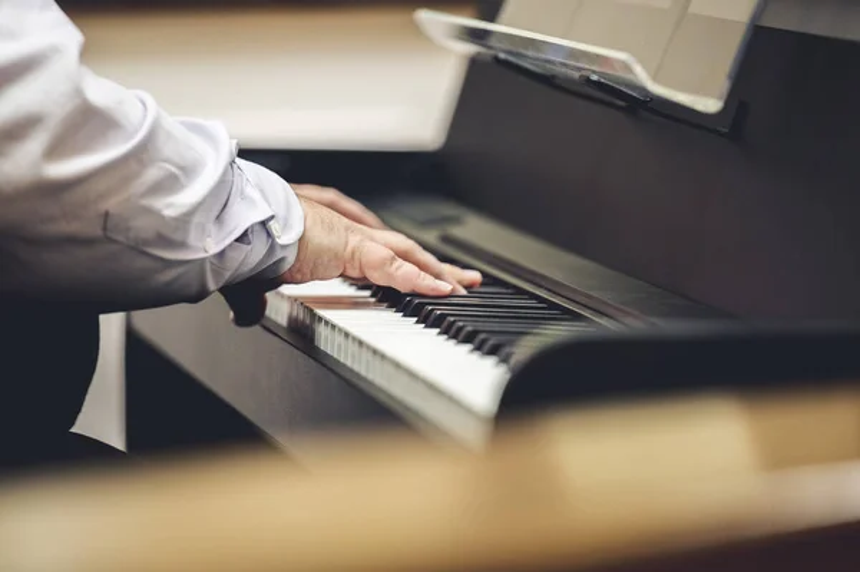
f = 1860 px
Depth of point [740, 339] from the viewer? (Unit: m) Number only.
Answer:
0.877
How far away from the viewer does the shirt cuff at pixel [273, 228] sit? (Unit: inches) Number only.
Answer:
47.3
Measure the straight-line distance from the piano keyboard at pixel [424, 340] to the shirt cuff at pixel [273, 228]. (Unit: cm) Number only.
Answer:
13.5
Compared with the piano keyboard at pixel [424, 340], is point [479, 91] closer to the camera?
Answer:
no
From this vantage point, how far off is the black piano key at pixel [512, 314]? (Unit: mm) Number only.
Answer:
1193
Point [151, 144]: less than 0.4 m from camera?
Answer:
no
